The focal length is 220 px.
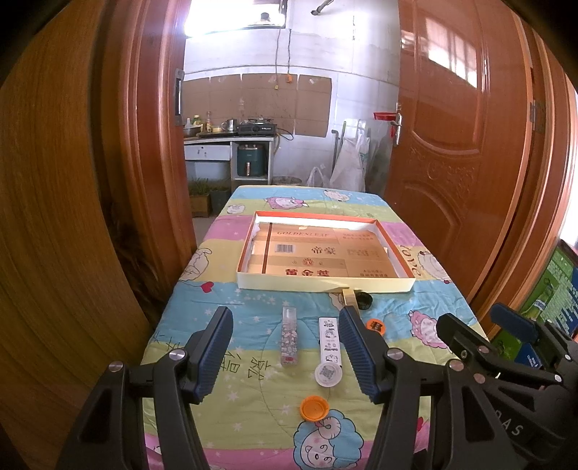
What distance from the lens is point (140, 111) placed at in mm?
192

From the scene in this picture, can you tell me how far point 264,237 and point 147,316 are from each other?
28.3cm

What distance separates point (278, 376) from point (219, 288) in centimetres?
16.9

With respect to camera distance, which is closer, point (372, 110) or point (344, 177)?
point (344, 177)

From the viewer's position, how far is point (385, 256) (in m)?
0.43

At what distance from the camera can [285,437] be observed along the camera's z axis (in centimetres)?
16.6

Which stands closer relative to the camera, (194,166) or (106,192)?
(106,192)

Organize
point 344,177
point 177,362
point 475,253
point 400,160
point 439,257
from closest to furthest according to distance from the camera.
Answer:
point 177,362 → point 475,253 → point 439,257 → point 400,160 → point 344,177

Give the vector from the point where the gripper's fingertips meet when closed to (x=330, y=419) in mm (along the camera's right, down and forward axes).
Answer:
(46, 140, 52)

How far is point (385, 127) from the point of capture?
1716 mm

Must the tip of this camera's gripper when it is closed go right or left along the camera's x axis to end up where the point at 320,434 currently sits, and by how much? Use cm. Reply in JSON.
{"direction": "right", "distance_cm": 3.5}

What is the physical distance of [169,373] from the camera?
0.06 meters

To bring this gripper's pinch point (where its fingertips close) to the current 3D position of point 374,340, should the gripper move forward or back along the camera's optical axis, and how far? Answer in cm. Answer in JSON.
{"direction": "back", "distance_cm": 4.5}

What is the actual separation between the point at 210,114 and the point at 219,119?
12.1 cm

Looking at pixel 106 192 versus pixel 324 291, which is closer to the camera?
pixel 106 192

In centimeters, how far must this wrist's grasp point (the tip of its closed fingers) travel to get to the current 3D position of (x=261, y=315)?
18.3

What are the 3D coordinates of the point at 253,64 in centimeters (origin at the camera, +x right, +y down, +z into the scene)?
(-33.1, -185.0, 158.1)

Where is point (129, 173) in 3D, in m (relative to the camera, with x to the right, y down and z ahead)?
(-0.201, -0.101, 0.218)

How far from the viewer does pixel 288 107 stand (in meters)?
1.84

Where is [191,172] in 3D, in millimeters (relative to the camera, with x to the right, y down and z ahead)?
(-920, -776, 1904)

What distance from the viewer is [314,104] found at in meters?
1.82

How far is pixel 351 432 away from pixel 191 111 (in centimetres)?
256.8

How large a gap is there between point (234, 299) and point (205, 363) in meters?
0.25

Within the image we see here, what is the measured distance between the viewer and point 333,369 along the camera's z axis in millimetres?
225

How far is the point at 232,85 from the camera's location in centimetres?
169.6

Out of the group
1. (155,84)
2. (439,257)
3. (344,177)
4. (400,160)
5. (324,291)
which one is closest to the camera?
(155,84)

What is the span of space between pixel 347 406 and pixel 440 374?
179 millimetres
